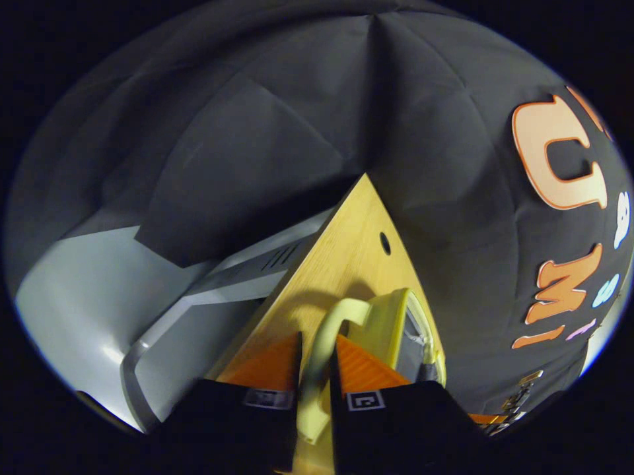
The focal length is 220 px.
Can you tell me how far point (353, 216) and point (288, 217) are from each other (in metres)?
0.33

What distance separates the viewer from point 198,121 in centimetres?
36.1

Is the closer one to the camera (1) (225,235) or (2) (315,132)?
(2) (315,132)

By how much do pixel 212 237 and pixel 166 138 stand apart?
1.325 ft

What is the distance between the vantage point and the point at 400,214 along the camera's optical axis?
0.51 metres

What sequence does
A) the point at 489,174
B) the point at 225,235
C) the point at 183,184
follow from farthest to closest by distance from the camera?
the point at 225,235 → the point at 183,184 → the point at 489,174

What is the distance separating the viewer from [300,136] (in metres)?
0.43

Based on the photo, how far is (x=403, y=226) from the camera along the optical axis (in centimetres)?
53.0

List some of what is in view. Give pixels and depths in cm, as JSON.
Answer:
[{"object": "yellow cup", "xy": [389, 323], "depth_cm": 15.3}]

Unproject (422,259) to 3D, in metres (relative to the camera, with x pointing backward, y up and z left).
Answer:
(-0.559, -0.072, -0.309)

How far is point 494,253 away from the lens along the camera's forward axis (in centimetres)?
42.0

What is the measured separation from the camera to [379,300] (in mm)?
187

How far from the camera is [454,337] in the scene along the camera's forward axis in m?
0.71

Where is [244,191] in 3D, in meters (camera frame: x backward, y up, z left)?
(-0.533, 0.141, 0.194)

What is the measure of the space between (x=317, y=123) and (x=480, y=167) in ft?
1.24

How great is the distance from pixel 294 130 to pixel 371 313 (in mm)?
438

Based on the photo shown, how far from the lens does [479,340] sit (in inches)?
25.44

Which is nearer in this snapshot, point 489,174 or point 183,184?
point 489,174
